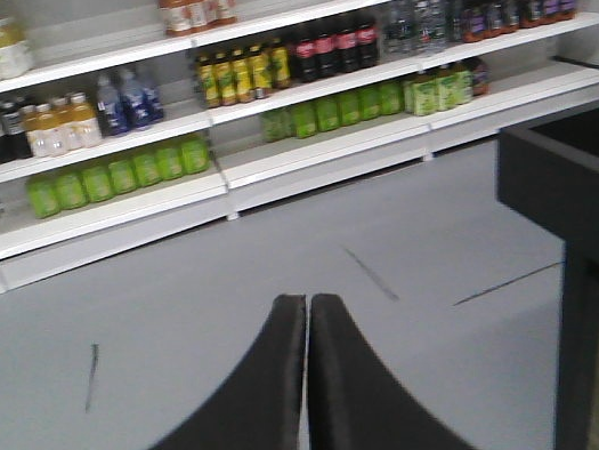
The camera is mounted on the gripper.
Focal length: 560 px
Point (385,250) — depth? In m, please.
1.929
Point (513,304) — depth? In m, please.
1.574
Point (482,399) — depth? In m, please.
1.314
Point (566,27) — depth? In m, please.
2.457
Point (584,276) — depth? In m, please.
0.737
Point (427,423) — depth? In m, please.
0.073
